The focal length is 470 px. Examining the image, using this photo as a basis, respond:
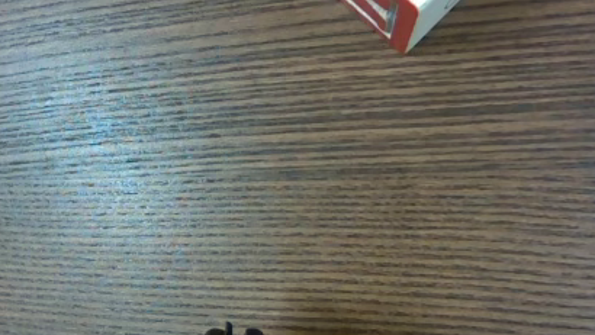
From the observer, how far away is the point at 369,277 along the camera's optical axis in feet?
0.37

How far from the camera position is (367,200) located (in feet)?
0.37

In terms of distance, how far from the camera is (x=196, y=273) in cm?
11.7

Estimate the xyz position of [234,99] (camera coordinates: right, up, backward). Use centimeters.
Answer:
(-1.6, 1.7, -11.6)

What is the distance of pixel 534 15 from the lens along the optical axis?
107 mm

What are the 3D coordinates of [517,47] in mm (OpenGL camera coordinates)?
(46, 26, -108)

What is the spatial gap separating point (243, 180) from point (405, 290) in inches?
1.80

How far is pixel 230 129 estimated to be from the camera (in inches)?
4.59

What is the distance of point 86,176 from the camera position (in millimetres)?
122

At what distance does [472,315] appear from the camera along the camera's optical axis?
0.356ft

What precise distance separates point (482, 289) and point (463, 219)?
0.051 feet

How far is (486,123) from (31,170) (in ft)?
0.39

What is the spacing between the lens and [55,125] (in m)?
0.12

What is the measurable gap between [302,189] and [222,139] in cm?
2.3

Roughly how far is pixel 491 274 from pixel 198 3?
94 mm

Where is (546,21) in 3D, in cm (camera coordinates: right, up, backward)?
(5.2, 3.1, -10.7)

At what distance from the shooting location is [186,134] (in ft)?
0.39

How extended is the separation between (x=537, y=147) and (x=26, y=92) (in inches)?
5.10
